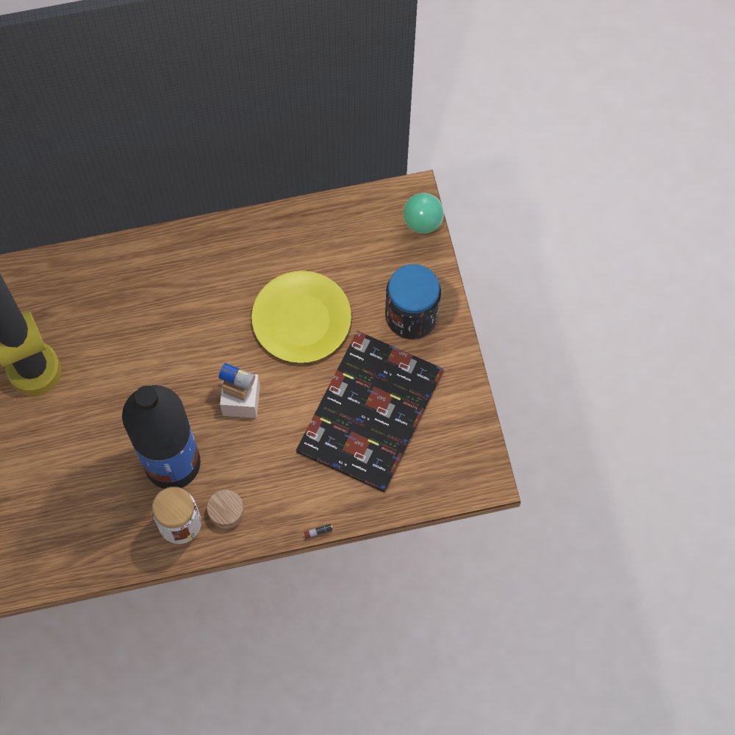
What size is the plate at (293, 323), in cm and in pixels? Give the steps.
Actual size ~ 15.7 cm
Endpoints: (267, 350), (335, 283)
Apparent size = sqrt((335 - 267)**2 + (350 - 283)**2) = 95 px
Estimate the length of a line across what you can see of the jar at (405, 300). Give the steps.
Actual size ~ 8.3 cm
Endpoints: (386, 300), (440, 302)
Apparent size = sqrt((440 - 386)**2 + (302 - 300)**2) = 54 px
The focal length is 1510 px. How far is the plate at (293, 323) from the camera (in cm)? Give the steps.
Depth = focal length * actual size / apparent size = 1510 * 15.7 / 95 = 249.5 cm
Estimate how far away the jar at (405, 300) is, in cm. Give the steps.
Depth = focal length * actual size / apparent size = 1510 * 8.3 / 54 = 232.1 cm
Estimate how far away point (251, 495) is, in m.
2.339
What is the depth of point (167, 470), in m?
2.244
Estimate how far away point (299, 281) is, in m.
2.451
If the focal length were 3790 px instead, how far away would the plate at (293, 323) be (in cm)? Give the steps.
Depth = focal length * actual size / apparent size = 3790 * 15.7 / 95 = 626.3 cm
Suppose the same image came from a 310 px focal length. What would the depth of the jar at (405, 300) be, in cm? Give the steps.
Depth = focal length * actual size / apparent size = 310 * 8.3 / 54 = 47.6 cm
